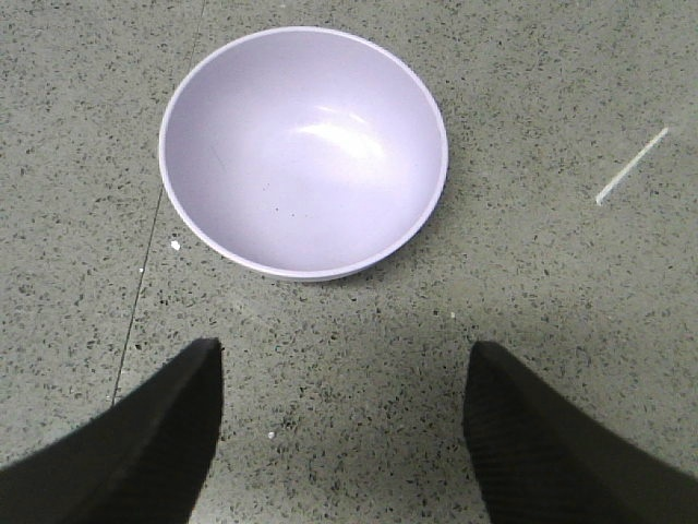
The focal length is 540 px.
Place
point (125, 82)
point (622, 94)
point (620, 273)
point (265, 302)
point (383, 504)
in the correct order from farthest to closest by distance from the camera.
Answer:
point (622, 94), point (125, 82), point (620, 273), point (265, 302), point (383, 504)

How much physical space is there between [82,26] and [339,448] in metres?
0.293

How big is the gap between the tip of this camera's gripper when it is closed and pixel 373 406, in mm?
152

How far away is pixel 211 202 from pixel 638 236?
237 mm

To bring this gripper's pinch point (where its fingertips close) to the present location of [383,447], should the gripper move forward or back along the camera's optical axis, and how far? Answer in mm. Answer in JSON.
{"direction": "forward", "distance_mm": 138}

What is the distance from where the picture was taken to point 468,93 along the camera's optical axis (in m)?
0.340

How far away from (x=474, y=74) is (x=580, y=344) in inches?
6.94

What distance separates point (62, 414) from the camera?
25.4 cm

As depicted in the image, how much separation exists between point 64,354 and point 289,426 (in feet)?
0.374

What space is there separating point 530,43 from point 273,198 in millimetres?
205

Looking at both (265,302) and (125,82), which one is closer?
(265,302)

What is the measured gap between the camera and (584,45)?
362 mm

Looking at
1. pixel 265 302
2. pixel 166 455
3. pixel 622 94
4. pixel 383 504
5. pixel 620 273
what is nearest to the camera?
pixel 166 455

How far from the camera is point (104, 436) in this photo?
0.254ft

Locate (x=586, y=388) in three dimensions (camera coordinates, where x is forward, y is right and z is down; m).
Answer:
(0.276, 0.119, 0.072)

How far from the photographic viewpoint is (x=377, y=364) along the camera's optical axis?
10.71 inches

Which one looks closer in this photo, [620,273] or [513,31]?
[620,273]

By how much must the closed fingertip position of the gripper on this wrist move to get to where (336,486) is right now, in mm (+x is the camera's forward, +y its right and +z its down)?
(130, -6, 81)

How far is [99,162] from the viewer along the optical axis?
0.995ft

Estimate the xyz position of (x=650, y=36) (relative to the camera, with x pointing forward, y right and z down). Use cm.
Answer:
(37.0, 20.3, -14.1)

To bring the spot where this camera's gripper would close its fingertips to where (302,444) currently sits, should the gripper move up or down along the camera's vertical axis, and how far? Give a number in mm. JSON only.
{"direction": "down", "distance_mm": 64}

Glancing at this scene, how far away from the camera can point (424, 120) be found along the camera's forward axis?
0.266m

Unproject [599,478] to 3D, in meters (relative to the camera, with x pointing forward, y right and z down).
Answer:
(0.070, 0.032, 0.030)

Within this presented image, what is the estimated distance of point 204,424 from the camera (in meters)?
0.104

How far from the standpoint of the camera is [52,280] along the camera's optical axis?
0.277 metres

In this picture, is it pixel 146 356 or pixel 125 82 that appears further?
pixel 125 82

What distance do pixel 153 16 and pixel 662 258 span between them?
1.106 ft
